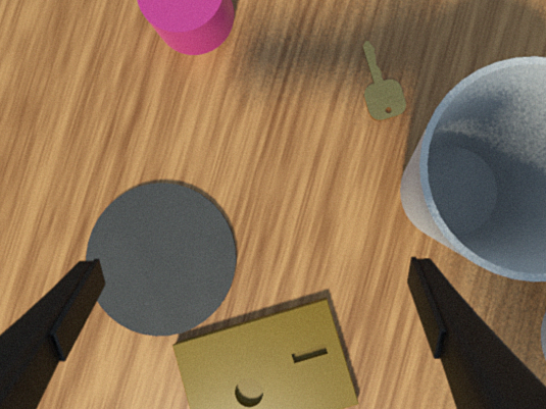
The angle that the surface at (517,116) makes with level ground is 83°.
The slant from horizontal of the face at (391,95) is 0°.
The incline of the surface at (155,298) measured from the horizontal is 0°.
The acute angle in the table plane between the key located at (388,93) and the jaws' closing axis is 74°.
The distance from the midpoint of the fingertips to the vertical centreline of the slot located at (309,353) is 6 cm.
